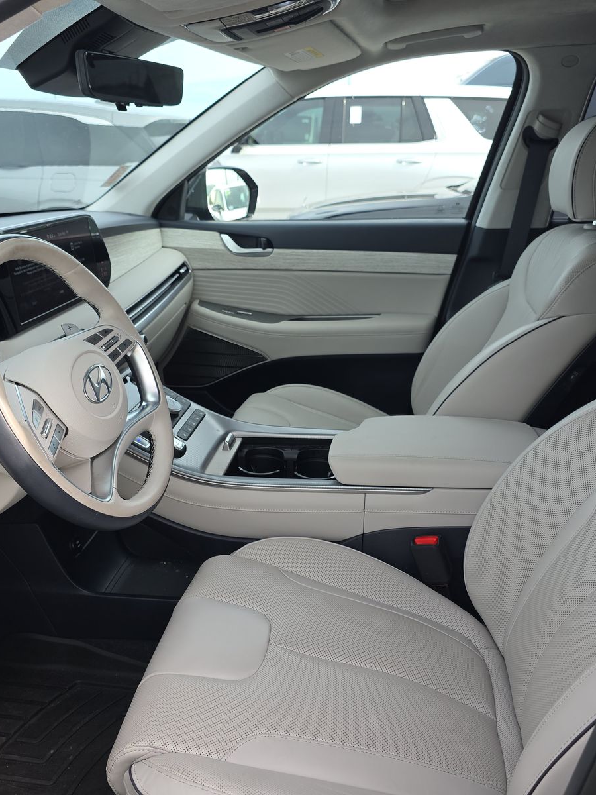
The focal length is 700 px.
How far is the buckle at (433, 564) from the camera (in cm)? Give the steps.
Opposite edges: (423, 534), (443, 594)
Physical span: about 10.0 cm
Span in the image = sqrt((443 - 423)^2 + (594 - 534)^2) = 63 px
Distance = focal length * physical span / span in the image = 700 * 10.0 / 63 = 111.1 cm
